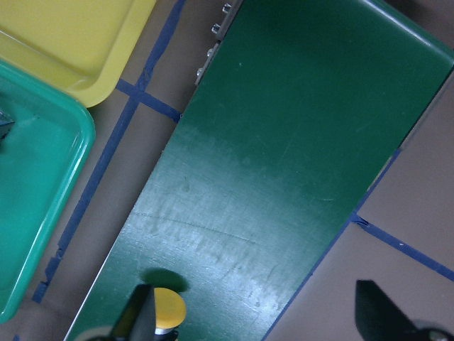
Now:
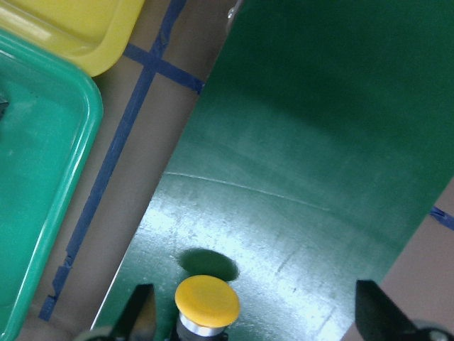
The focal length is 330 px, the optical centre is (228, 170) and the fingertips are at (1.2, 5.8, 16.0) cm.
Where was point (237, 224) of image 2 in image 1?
[186, 251]
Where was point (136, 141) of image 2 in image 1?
[121, 157]
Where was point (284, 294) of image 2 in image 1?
[221, 302]
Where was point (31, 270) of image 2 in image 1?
[29, 260]
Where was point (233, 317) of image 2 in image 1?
[181, 319]
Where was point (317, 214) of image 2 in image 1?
[247, 244]
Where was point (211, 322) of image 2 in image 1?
[162, 324]
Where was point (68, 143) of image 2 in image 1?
[64, 157]
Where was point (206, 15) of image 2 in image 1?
[183, 59]
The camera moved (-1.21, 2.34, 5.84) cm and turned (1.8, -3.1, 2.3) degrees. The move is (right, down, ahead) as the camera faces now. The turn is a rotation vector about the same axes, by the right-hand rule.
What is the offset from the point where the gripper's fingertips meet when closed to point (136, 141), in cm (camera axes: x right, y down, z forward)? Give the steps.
In image 1: (121, 157)
Lens distortion: small
Corrected for the turn = (121, 157) rotated by (-1.8, 3.1, -2.3) degrees = (140, 171)
Parallax in y = 171 - 141 = 30 px
Pixels from centre = 171 - 170 = 1 px
Depth = (focal length * move down - pixels from centre * move ahead) / parallax = (330 * 2.34 - 1 * 5.84) / 30 = (772.2 - 5.84) / 30 = 766.36 / 30 = 25.5 cm
Right of the camera = (x - centre x) * depth / focal length = (136 - 228) * 25.5 / 330 = -7.1 cm
Down from the camera = (y - centre y) * depth / focal length = (141 - 170) * 25.5 / 330 = -2.2 cm
From the fingertips = (right, down, depth) - fingertips = (-7.1, -2.2, 25.5) - (1.2, 5.8, 16.0) = (-8.3, -8.0, 9.5) cm
Would closing now pinch that exact spot? no
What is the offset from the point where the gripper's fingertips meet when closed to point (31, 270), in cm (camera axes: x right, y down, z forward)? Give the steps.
In image 1: (29, 260)
Lens distortion: small
Corrected for the turn = (29, 260) rotated by (-1.8, 3.1, -2.3) degrees = (55, 276)
Parallax in x = 55 - 31 = 24 px
Pixels from centre = 55 - 228 = -173 px
Depth = (focal length * move right - pixels from centre * move ahead) / parallax = (330 * (-1.21) - (-173) * 5.84) / 24 = (-399.3 - (-1010.32)) / 24 = 611.02 / 24 = 25.5 cm
Right of the camera = (x - centre x) * depth / focal length = (31 - 228) * 25.5 / 330 = -15.2 cm
Down from the camera = (y - centre y) * depth / focal length = (270 - 170) * 25.5 / 330 = 7.7 cm
From the fingertips = (right, down, depth) - fingertips = (-15.2, 7.7, 25.5) - (1.2, 5.8, 16.0) = (-16.4, 1.9, 9.5) cm
Would closing now pinch that exact spot? no
